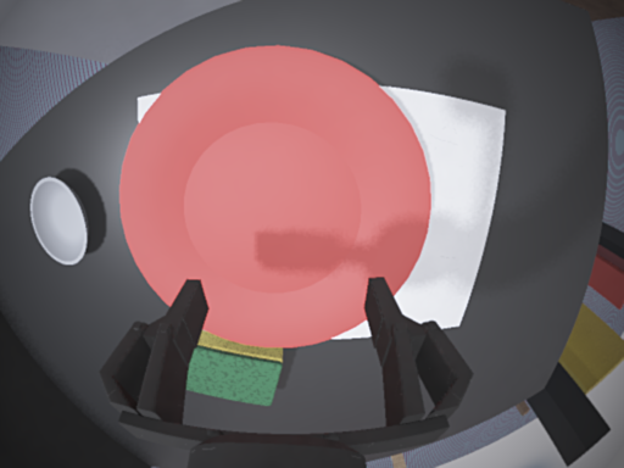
Estimate the camera's range to the sponge near (x=234, y=369). Roughly is fine. Answer: 22 cm
Depth of pixel (x=557, y=160) from the viewer? Roughly is fine. Answer: 18 cm
Which is closest to the camera between the plate near (x=276, y=194) and pixel (x=535, y=345)? Answer: The plate near (x=276, y=194)
Ranking pixel (x=49, y=210) and pixel (x=102, y=20) by distance from the camera, which comes out farther? Answer: Pixel (x=102, y=20)
How far is the bowl near (x=59, y=221) from me, looking through this camera? Roughly is fine. Answer: 18 cm
How far would I have to move to get from the plate near (x=276, y=194) to the sponge near (x=234, y=369) in a straight line? Roughly is fine. Answer: 16 cm
Q: distance between pixel (x=400, y=124) and the bowl near (x=59, y=221)? Roughly is fine. Answer: 30 cm
Which of pixel (x=432, y=17) and pixel (x=109, y=50) is at the front, depth-wise? Answer: Pixel (x=432, y=17)
